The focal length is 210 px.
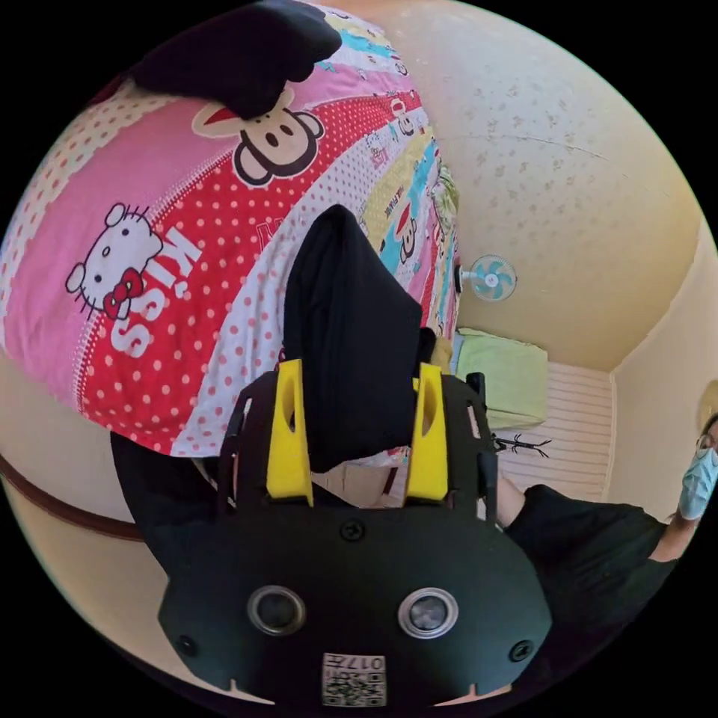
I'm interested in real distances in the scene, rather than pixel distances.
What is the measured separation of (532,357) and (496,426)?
2.969ft

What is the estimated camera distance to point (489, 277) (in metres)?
1.281

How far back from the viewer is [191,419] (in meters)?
0.145

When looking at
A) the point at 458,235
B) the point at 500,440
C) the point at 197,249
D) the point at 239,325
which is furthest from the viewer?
the point at 500,440

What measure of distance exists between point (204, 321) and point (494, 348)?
2.592 metres

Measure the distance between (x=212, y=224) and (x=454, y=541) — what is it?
0.252 m

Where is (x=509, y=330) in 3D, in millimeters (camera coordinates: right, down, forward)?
(1681, -410, 2045)

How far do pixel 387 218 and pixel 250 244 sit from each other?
1.242 feet

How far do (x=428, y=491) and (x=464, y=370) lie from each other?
235.6cm

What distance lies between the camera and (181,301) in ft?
0.412

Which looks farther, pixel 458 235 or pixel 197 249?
pixel 458 235

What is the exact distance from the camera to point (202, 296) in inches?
5.56

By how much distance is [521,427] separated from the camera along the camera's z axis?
6.319 ft

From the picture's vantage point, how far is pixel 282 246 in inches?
8.10

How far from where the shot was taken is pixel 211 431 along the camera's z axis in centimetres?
16.5

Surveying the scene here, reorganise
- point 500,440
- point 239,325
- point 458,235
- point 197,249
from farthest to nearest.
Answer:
point 500,440
point 458,235
point 239,325
point 197,249

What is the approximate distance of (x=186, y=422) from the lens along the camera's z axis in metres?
0.143

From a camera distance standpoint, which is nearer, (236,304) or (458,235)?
(236,304)

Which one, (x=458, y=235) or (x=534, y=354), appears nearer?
(x=458, y=235)

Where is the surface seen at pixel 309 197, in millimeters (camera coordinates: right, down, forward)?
(-70, -222, 220)

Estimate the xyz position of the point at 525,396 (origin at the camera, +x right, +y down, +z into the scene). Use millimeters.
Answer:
(1778, 325, 1883)

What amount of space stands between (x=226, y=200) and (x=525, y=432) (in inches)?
112.70

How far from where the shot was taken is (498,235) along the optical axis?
46.03 inches
